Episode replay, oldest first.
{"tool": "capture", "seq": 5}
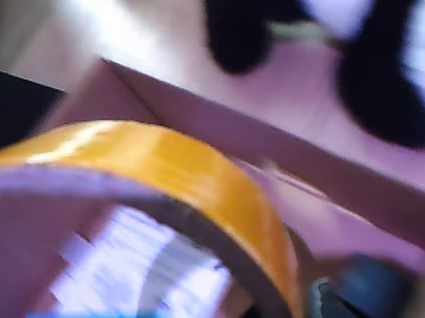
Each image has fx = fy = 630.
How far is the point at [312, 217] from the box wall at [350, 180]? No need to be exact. 51 mm
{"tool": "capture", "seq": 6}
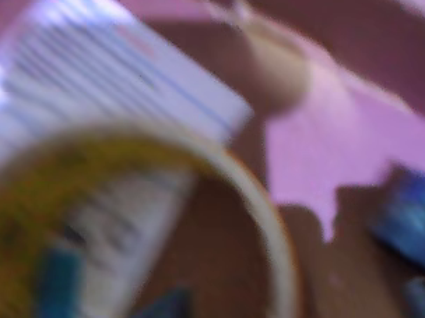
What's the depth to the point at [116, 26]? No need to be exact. 209 mm
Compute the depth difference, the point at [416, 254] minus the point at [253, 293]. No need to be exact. -30 mm
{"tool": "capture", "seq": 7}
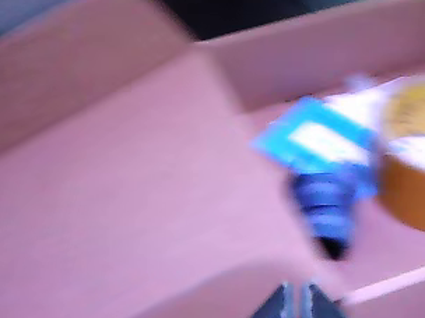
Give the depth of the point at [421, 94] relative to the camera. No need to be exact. 384 mm
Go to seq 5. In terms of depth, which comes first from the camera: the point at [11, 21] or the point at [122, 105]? the point at [122, 105]
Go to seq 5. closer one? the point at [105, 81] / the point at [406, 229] the point at [406, 229]
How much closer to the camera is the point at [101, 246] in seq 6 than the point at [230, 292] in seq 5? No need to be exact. 113 mm
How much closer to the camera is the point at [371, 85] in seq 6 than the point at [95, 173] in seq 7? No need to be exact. 178 mm
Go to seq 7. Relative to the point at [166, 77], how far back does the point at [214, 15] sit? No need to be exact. 137 mm
